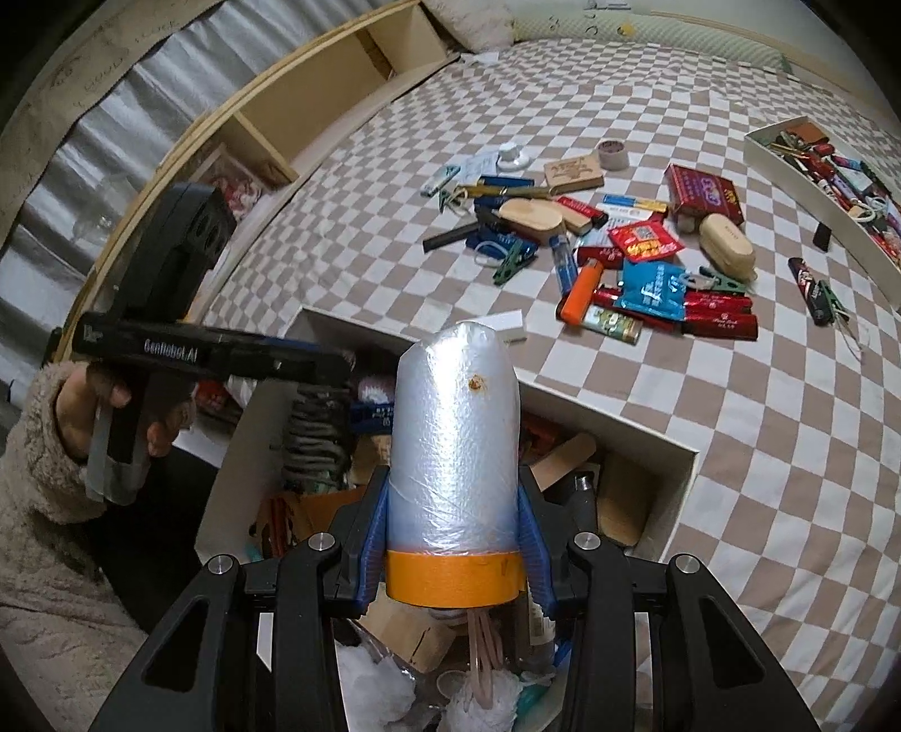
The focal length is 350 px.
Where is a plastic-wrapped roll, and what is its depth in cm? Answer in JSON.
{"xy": [451, 478], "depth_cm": 9.2}
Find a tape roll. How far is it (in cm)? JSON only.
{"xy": [611, 151], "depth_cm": 35.0}
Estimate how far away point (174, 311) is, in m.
0.149
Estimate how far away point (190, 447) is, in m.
0.568
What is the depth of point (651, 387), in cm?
24.9
